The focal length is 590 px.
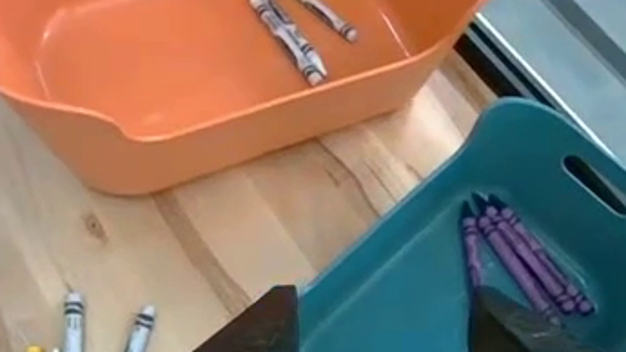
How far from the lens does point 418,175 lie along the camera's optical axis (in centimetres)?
38.0

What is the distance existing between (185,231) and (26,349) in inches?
4.03

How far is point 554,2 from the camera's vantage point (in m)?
1.719

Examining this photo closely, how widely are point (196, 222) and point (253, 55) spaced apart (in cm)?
12.6

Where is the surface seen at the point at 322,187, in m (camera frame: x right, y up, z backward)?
(0.006, -0.008, -0.368)

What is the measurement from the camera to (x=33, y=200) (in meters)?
0.345

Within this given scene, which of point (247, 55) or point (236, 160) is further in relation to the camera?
point (247, 55)

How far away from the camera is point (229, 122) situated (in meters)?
0.300

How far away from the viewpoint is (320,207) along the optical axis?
0.362 meters

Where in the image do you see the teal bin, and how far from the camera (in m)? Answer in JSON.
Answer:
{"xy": [425, 332], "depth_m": 0.326}

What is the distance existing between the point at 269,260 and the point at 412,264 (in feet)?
0.277

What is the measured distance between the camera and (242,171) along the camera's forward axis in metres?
0.368

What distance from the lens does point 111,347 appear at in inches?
12.16

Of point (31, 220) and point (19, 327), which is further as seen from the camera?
point (31, 220)

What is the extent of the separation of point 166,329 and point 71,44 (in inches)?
7.88

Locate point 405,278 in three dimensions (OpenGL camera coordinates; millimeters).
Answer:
(54, -60, -340)

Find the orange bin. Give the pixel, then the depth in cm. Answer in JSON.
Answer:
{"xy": [216, 31], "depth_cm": 41.5}

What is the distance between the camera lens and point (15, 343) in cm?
30.5

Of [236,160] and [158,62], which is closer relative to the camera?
[236,160]
